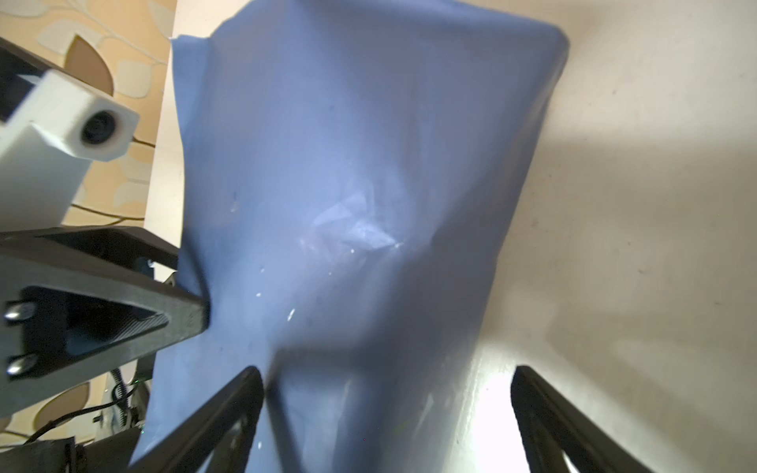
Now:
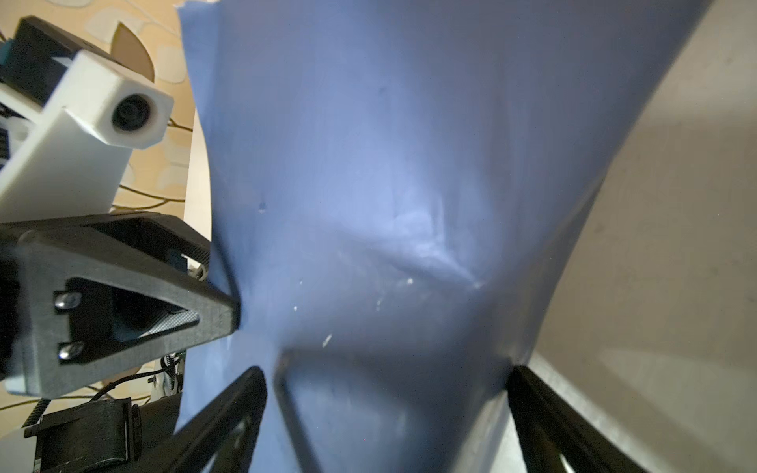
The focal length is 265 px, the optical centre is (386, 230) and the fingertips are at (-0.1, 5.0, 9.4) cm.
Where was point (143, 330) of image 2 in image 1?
[105, 339]
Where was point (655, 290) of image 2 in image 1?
[579, 270]
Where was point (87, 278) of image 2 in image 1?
[45, 286]
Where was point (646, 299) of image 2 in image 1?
[573, 278]
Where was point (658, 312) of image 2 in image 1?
[583, 287]
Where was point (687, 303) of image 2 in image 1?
[602, 278]
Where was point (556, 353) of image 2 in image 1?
[511, 334]
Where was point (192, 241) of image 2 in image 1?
[161, 247]
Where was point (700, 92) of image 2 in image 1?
[597, 115]
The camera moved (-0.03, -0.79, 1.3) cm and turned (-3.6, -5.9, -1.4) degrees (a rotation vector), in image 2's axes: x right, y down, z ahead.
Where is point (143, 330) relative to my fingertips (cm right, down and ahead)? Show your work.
Same point in image 1: (105, 339)
Lens distortion: small
With the camera's turn undone = (105, 339) rotated by (3.6, 5.9, 1.4) degrees = (160, 305)
Parallax in y = 305 - 330 = -25 px
Pixels from centre = 305 - 230 = 75 px
Depth = (focal length · move down - pixels from centre · move ahead) / parallax = (265 · (-0.79) - 75 · 1.3) / (-25) = (-209.35 - 97.5) / (-25) = -306.85 / (-25) = 12.3 cm
Right of the camera ≈ -11.4 cm
Down from the camera ≈ 4.3 cm
Offset = (right, down, depth) - fingertips = (-11.4, 4.3, 12.3) - (-0.1, 5.0, 9.4) = (-11.3, -0.7, 2.9) cm
Would the fingertips close on that exact spot? no
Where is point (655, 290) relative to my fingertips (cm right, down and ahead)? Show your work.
Same point in image 1: (579, 270)
Lens distortion: small
With the camera's turn undone = (579, 270) rotated by (3.6, 5.9, 1.4) degrees = (621, 261)
Parallax in x = 621 - 655 = -34 px
Pixels from centre = 621 - 386 = 235 px
Depth = (focal length · move right - pixels from centre · move ahead) / parallax = (265 · (-0.03) - 235 · 1.3) / (-34) = (-7.95 - 305.5) / (-34) = -313.45 / (-34) = 9.2 cm
Right of the camera = (x - centre x) · depth / focal length = (655 - 386) · 9.2 / 265 = 9.3 cm
Down from the camera = (y - centre y) · depth / focal length = (290 - 230) · 9.2 / 265 = 2.1 cm
Offset = (right, down, depth) - fingertips = (9.3, 2.1, 9.2) - (-0.1, 5.0, 9.4) = (9.4, -2.9, -0.2) cm
Would the fingertips close on that exact spot? no
